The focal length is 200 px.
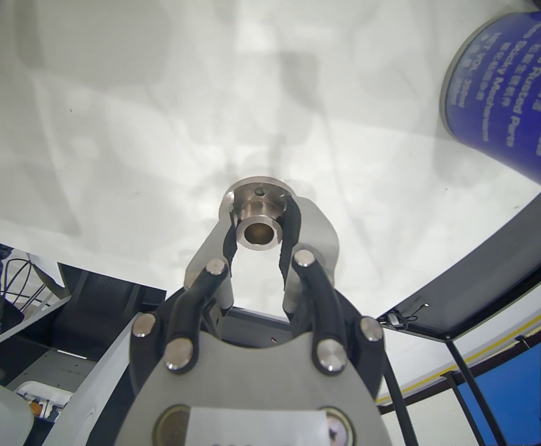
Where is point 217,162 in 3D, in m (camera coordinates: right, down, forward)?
(-0.026, -0.031, 0.122)

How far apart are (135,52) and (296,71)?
0.076m

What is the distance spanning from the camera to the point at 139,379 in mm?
57

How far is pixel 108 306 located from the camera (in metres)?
0.517

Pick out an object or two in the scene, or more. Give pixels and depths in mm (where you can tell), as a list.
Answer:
- small flanged metal bushing (258,219): 122 mm
- blue can (499,92)

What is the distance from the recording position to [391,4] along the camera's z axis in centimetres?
7.5

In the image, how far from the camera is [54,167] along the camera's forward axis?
0.415 ft

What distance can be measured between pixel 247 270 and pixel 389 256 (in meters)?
0.124

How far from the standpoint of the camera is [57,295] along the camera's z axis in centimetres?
62.2

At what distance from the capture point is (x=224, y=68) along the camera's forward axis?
0.307 ft

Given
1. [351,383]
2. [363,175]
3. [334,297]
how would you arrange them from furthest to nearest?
[363,175] > [334,297] > [351,383]

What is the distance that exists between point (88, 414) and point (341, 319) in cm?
47.7

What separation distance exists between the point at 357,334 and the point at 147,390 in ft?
0.215

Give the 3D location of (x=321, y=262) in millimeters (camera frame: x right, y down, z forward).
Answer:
(28, 23, 94)

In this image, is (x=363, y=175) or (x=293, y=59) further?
(x=363, y=175)

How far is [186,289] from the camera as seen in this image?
0.082 metres

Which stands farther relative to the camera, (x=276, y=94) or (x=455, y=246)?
(x=455, y=246)

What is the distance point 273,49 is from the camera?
88 millimetres
